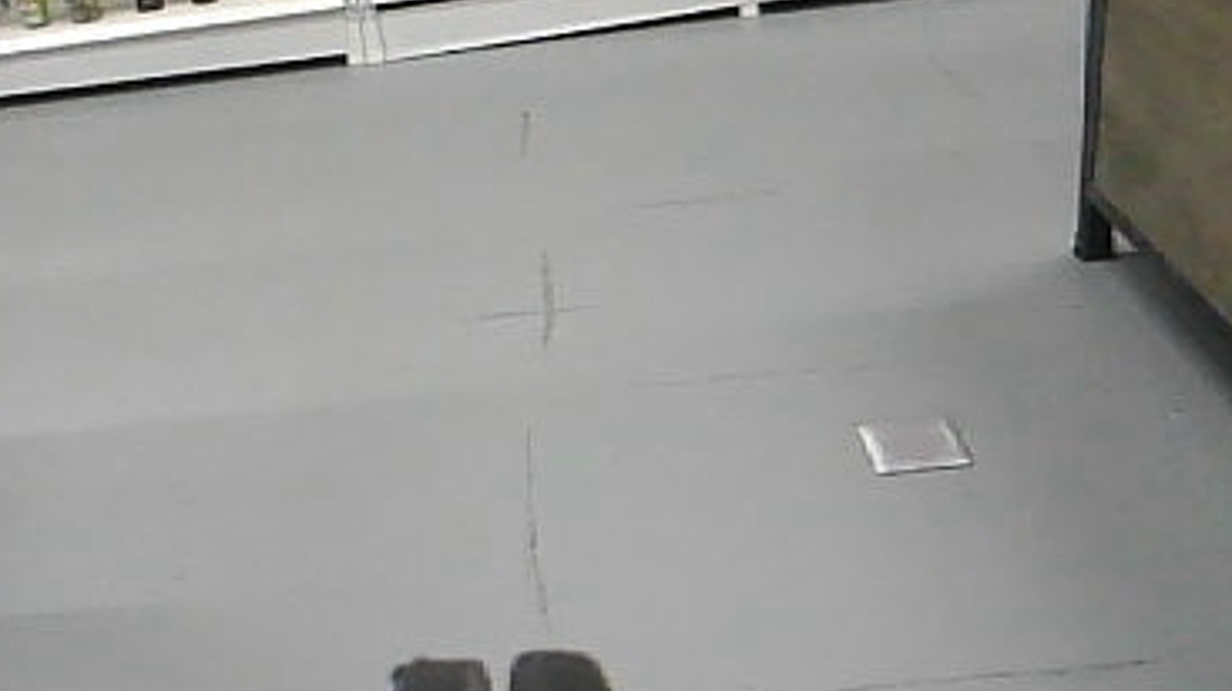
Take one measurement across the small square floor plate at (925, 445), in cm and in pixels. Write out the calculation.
Real size ≈ 11.9 cm
Opposite edges: (865, 450), (966, 443)
Apparent size = √((966 − 865)² + (450 − 443)²) = 101 px
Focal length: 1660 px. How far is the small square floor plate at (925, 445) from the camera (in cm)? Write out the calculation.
Depth = focal length × real size ÷ apparent size = 1660 × 11.9 ÷ 101 = 195.6 cm
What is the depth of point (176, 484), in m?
2.17
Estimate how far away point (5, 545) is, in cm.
208.2
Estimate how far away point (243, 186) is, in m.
3.23
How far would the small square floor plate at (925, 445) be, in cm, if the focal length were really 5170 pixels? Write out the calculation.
Depth = focal length × real size ÷ apparent size = 5170 × 11.9 ÷ 101 = 609.1 cm
